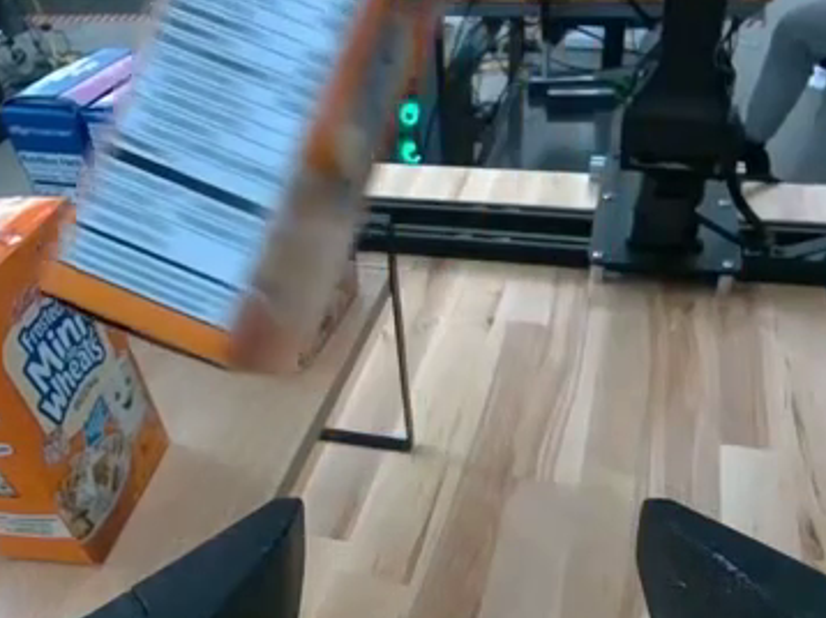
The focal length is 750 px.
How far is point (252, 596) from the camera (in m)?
0.08
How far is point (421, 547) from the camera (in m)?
0.47
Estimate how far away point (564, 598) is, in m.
0.43
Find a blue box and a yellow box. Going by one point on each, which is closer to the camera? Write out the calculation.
Blue box: pixel (47, 123), depth ~ 32.5 cm
Yellow box: pixel (206, 257), depth ~ 15.2 cm
Comparison: 15.2 < 32.5
Answer: yellow box
